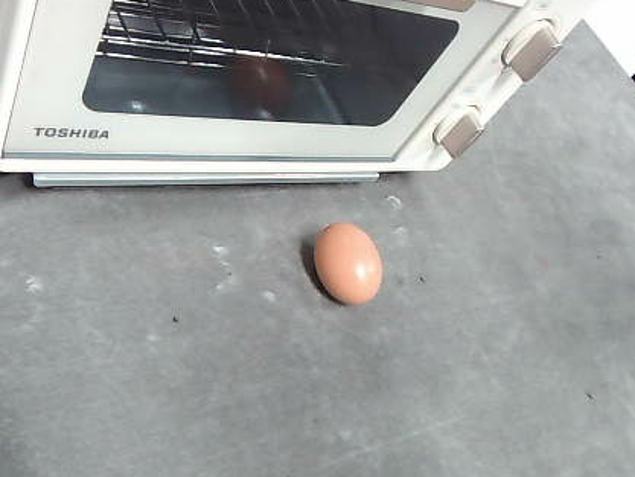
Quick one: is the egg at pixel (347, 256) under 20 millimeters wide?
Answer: no
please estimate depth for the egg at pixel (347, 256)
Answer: In this image, the depth of the egg at pixel (347, 256) is roughly 18.5 inches.
